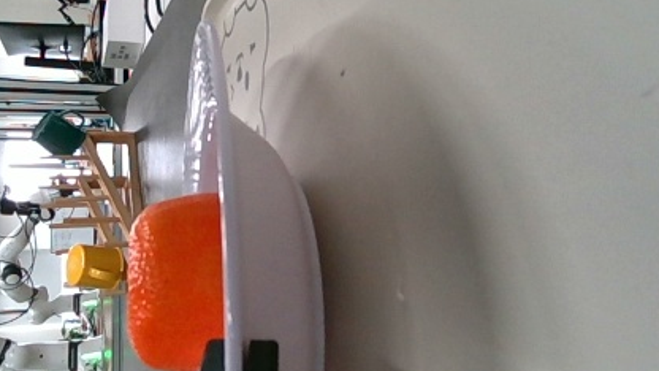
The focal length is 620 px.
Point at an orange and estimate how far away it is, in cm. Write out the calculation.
Position in the image: (175, 265)
Endpoints: (175, 198), (175, 370)
Size in the image = 370 − 198 = 172 px
Actual size ≈ 5.8 cm
Depth = focal length × actual size ÷ size in the image = 620 × 5.8 ÷ 172 = 20.9 cm
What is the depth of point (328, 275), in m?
0.205
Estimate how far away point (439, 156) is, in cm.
14.1
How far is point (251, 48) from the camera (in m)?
0.309
